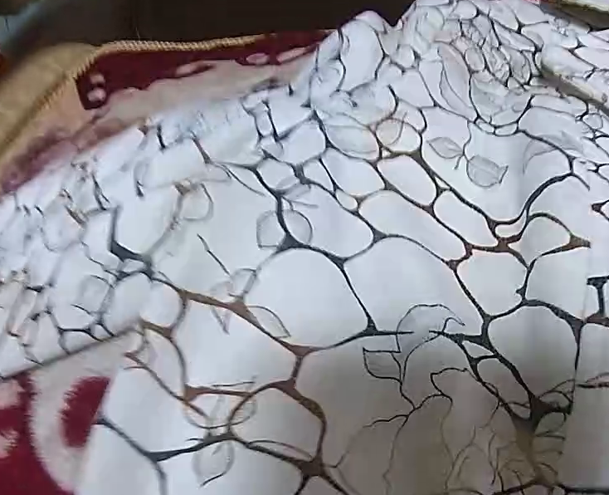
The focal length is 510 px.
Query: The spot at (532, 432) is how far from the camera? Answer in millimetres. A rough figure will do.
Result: 112 mm
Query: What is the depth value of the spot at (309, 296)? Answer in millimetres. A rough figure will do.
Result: 152 mm
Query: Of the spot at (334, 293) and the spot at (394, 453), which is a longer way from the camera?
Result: the spot at (334, 293)
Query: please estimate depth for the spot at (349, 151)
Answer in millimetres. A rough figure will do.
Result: 191 mm
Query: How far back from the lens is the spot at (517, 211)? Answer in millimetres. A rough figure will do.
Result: 163 mm
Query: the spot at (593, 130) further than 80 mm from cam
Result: yep
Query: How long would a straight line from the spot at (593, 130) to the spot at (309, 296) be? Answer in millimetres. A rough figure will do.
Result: 136 mm
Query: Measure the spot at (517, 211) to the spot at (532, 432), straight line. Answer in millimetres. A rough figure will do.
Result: 79 mm
